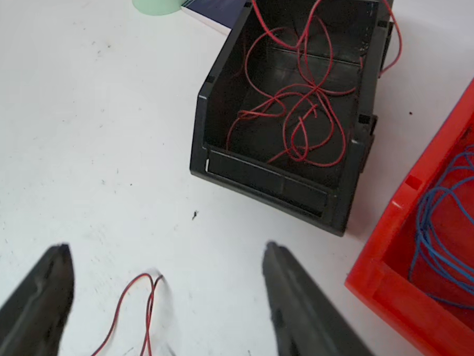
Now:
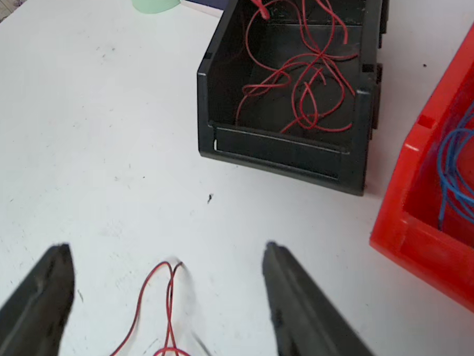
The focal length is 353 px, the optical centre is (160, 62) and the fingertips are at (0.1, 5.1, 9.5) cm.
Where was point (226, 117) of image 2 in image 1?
[219, 138]
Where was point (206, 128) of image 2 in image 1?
[200, 150]
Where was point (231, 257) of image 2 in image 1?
[210, 275]
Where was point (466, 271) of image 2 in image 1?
[432, 326]
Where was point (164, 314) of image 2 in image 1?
[142, 324]
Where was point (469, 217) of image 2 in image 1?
[436, 268]
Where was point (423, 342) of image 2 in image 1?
out of view
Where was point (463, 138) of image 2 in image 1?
[440, 196]
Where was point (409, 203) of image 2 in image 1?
[387, 254]
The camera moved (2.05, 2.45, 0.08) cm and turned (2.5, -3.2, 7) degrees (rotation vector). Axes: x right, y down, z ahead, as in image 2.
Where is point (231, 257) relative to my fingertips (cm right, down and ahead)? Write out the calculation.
Same point in image 1: (210, 275)
Lens distortion: small
Without the rotation = (210, 275) rotated by (-2.5, 3.2, -7) degrees = (260, 290)
Shift in y = 290 - 257 = 33 px
Pixels from centre = 290 - 62 = 228 px
Depth = (focal length × move down - pixels from centre × move ahead) / shift = (353 × 2.45 - 228 × 0.08) / 33 = (864.85 - 18.24) / 33 = 846.61 / 33 = 25.7 cm
Right of the camera ≈ 5.2 cm
Down from the camera ≈ 13.2 cm
Offset = (right, down, depth) - fingertips = (5.2, 13.2, 25.7) - (0.1, 5.1, 9.5) = (5.1, 8.1, 16.2) cm
Between the fingers? no
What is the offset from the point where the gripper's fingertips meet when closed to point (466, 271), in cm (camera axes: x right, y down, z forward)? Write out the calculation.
Same point in image 1: (432, 326)
Lens distortion: small, but non-square pixels can throw off triangulation
Estimated depth ≈ 17.8 cm
Right of the camera ≈ 15.5 cm
Down from the camera ≈ 9.8 cm
Offset = (right, down, depth) - fingertips = (15.5, 9.8, 17.8) - (0.1, 5.1, 9.5) = (15.4, 4.7, 8.3) cm
Between the fingers? no
